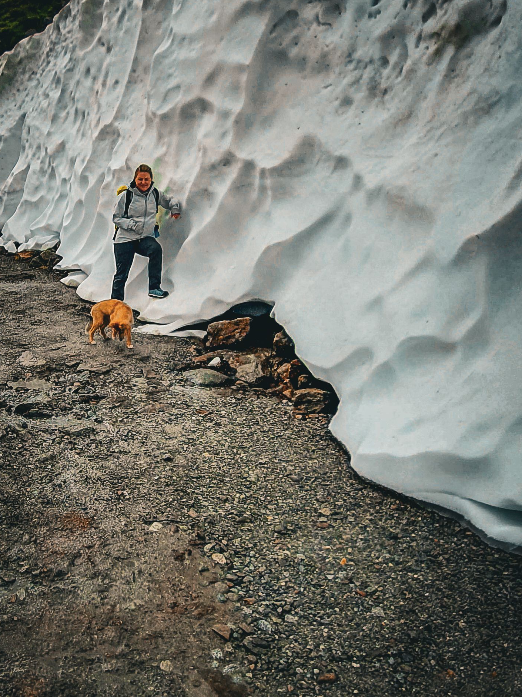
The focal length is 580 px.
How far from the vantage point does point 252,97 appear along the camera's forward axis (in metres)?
4.86

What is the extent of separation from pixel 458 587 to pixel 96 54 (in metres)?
7.70

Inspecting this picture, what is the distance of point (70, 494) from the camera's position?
2.68m

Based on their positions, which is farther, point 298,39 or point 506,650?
point 298,39

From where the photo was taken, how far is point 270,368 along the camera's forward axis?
3.99 meters

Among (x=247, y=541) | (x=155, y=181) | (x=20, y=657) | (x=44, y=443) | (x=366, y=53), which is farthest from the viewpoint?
(x=155, y=181)

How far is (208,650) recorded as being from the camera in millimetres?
1950

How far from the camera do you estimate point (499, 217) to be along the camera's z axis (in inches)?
113

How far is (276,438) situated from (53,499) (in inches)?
47.2

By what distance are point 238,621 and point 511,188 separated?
2.33m

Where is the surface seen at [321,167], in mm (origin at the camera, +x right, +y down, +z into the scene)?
(438, -1309, 4187)

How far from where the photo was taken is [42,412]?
3434mm

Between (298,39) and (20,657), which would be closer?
(20,657)

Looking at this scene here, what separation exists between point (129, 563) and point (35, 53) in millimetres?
9658

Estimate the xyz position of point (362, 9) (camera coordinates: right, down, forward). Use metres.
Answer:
(0.72, -2.39, 4.06)

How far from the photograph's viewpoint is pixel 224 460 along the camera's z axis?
301cm

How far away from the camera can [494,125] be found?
10.1ft

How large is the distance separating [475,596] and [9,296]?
5.43 meters

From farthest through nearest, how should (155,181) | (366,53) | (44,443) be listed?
1. (155,181)
2. (366,53)
3. (44,443)

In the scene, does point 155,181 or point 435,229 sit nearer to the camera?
point 435,229

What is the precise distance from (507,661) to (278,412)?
6.10ft

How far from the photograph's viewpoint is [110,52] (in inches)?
282

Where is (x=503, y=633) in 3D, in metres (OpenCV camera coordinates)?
(0.81, 0.95, 2.00)
